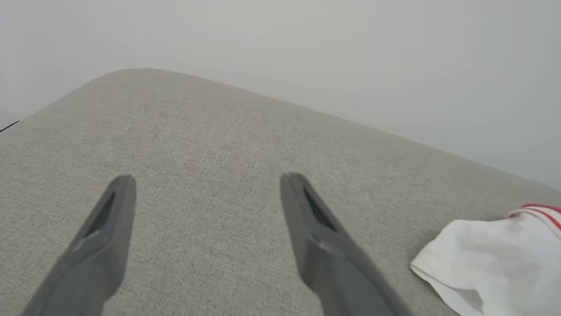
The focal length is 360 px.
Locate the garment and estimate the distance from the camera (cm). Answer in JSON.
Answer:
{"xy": [538, 274], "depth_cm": 26.5}

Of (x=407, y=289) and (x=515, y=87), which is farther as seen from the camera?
(x=515, y=87)

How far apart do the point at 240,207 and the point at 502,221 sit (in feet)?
0.63

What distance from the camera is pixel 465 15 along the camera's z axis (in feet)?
1.80

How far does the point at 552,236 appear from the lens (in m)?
0.29

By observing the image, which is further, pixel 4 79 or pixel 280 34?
pixel 4 79

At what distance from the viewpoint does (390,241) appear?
0.30 metres

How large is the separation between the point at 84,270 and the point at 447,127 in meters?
0.65

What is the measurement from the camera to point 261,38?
1.951ft

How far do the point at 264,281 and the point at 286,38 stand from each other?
17.44 inches

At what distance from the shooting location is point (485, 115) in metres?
0.62

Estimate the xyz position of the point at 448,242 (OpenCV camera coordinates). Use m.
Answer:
(0.116, 0.059, 0.287)

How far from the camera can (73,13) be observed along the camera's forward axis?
626 mm

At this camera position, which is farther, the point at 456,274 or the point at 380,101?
the point at 380,101

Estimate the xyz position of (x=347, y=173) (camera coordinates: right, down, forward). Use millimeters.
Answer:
(60, 15, 363)

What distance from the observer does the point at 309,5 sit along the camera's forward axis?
0.56 meters

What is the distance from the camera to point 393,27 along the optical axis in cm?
56.5

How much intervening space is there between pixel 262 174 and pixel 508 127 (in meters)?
0.48
